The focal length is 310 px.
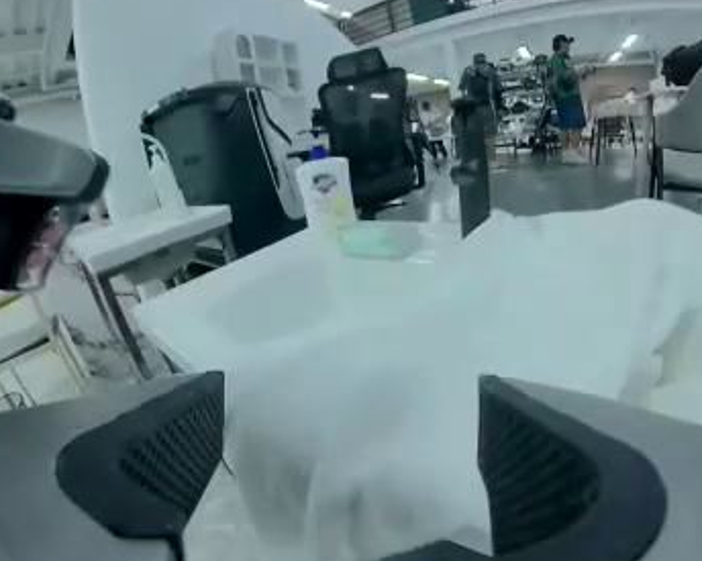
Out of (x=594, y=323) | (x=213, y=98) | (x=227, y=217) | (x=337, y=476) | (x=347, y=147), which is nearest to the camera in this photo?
(x=337, y=476)

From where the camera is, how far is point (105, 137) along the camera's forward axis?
3.875ft

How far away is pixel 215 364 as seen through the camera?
0.265m

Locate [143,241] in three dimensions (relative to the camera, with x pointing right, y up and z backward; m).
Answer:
(-0.610, 0.097, -0.795)

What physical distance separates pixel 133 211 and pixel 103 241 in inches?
25.94

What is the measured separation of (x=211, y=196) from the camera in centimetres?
132.2

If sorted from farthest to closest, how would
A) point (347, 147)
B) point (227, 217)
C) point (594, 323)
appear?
1. point (347, 147)
2. point (227, 217)
3. point (594, 323)

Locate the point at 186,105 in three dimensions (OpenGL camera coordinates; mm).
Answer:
(-773, 798, -1172)

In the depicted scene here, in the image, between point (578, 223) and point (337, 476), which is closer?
point (337, 476)

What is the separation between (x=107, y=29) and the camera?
100.2 centimetres

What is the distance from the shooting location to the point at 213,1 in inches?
80.57

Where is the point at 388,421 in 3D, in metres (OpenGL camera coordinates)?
(0.023, -0.085, -0.180)

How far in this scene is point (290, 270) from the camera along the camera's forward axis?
0.466 m

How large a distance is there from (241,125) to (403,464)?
5.162 feet

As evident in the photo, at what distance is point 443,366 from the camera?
21.7 centimetres

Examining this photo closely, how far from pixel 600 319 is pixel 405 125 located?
5.059ft

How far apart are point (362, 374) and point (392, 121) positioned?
1579mm

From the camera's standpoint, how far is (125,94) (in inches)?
47.22

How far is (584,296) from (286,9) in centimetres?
426.3

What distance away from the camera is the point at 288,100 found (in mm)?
2909

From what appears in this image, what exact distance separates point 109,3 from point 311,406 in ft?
6.940

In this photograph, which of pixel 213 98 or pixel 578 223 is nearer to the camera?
pixel 578 223

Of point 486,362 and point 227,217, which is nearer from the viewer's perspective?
point 486,362
